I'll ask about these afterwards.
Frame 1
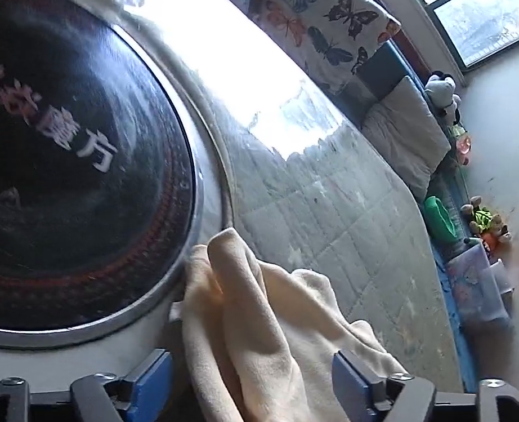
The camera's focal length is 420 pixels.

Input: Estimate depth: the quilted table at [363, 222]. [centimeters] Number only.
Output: 46.7
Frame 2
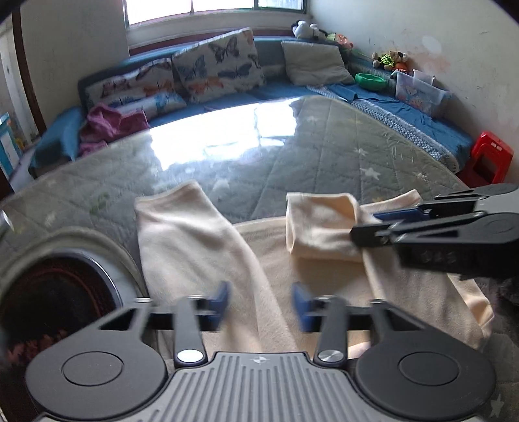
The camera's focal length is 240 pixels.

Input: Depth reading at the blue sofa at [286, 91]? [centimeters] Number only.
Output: 149.8
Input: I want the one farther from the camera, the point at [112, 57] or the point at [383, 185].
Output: point at [112, 57]
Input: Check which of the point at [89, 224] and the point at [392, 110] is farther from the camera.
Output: point at [392, 110]
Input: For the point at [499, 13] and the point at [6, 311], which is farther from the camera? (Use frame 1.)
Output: point at [499, 13]
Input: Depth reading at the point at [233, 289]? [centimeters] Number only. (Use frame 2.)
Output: 18.3
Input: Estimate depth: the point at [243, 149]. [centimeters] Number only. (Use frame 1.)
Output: 33.0
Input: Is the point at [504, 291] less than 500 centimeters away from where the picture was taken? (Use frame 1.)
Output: Yep
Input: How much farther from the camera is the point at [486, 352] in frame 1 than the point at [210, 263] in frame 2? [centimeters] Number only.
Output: 175.5
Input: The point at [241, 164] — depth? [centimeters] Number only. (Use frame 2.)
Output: 30.3
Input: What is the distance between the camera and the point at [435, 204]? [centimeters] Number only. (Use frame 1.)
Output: 211.7
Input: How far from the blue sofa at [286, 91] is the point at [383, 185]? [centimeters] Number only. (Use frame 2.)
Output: 151.8
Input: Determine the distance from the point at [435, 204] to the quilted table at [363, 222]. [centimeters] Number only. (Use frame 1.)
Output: 184.4
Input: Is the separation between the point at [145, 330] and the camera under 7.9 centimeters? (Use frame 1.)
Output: Nope
